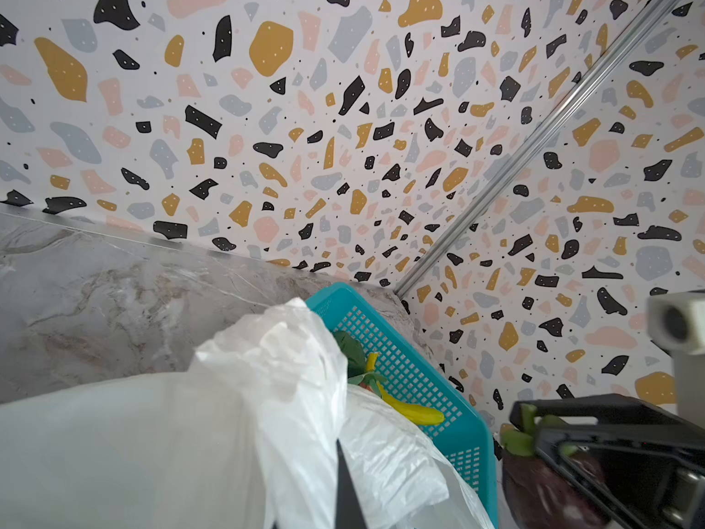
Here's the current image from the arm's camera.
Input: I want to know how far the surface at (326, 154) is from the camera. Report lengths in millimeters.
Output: Maybe 580mm.
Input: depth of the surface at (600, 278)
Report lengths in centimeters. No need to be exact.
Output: I'd estimate 69cm.
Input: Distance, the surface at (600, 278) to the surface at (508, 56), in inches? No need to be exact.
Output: I'd say 18in.
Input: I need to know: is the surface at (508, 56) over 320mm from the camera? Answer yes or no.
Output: yes
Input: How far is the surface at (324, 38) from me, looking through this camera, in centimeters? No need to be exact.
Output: The camera is 46cm from the surface at (324, 38).
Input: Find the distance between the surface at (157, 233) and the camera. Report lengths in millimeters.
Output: Somewhere near 524mm.
